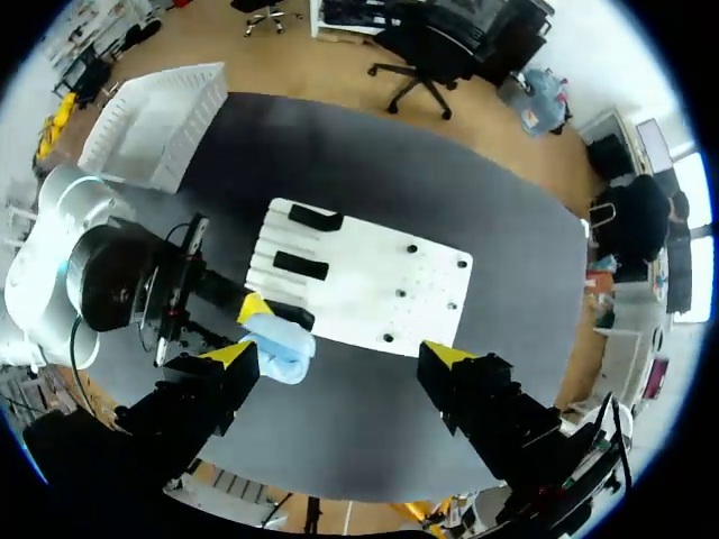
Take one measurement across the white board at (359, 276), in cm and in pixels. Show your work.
Actual size: about 15.8 cm
Edge pixels: (340, 341), (374, 225)
Apparent size = sqrt((374 - 340)^2 + (341 - 225)^2) = 121 px
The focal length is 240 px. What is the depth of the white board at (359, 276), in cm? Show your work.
Depth = focal length * actual size / apparent size = 240 * 15.8 / 121 = 31.3 cm
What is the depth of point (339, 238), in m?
0.31
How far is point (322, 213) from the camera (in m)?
0.29
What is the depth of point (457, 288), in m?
0.31
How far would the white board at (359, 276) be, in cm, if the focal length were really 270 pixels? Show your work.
Depth = focal length * actual size / apparent size = 270 * 15.8 / 121 = 35.3 cm
